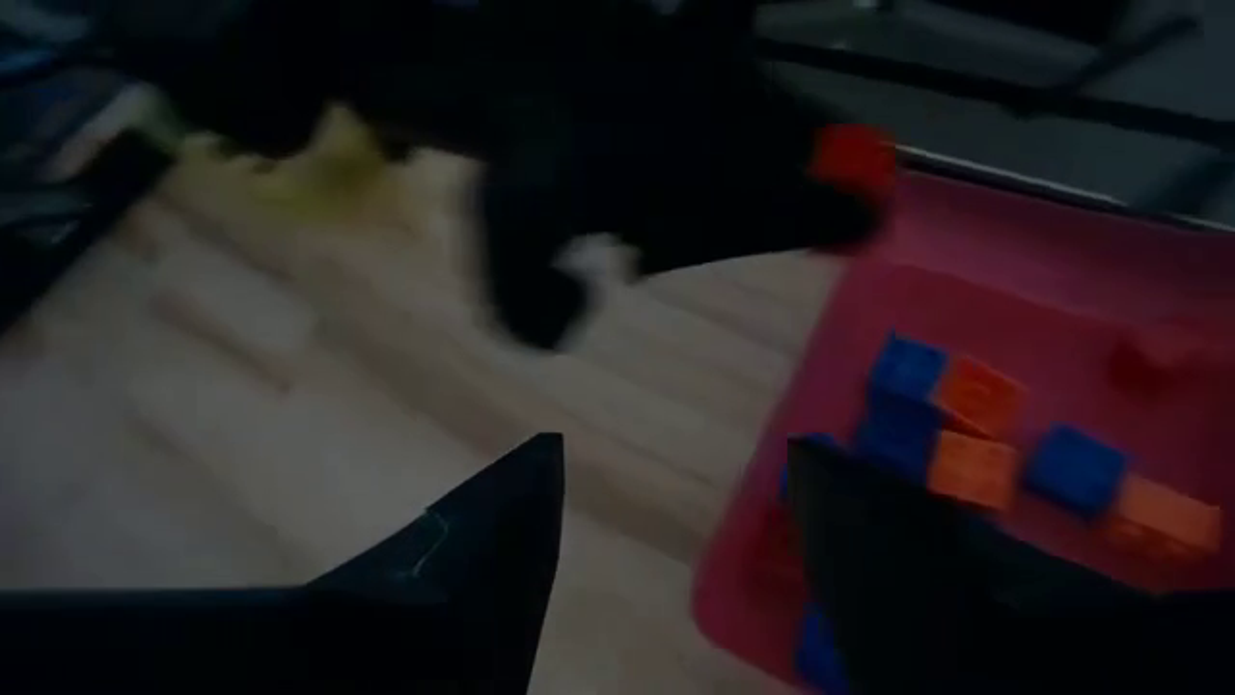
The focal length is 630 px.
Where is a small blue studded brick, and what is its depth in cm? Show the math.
Pixel: (1073, 475)
Edges: (1060, 502), (1092, 438)
Size in the image = √((1092 - 1060)² + (502 - 438)²) = 72 px
Actual size ≈ 3.4 cm
Distance from the camera = focal length · actual size / size in the image = 630 · 3.4 / 72 = 29.8 cm
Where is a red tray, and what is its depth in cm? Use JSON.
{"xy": [1014, 278], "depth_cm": 35.0}
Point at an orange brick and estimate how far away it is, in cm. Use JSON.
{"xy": [975, 466], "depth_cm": 29.6}
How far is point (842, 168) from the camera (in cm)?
21.3
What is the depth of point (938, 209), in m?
0.335
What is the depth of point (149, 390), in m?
0.485
